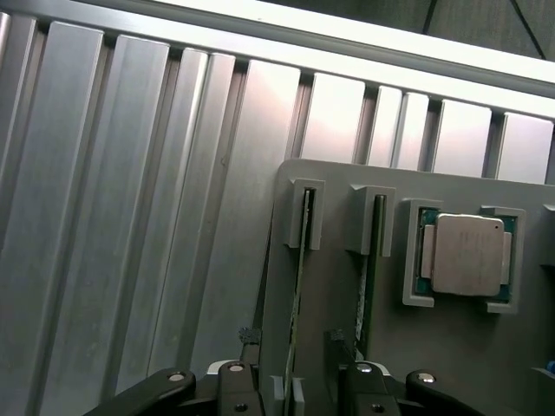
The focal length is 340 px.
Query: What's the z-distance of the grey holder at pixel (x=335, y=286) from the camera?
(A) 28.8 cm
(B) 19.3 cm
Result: B
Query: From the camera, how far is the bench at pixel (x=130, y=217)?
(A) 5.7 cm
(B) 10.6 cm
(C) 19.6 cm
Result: C
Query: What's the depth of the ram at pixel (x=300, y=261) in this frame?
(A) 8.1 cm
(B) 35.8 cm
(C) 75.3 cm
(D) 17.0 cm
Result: D
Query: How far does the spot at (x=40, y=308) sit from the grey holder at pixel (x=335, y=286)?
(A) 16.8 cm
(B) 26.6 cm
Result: A
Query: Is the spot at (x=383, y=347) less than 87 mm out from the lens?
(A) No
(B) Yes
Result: A
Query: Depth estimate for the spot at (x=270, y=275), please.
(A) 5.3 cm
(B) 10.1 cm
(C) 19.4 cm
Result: C
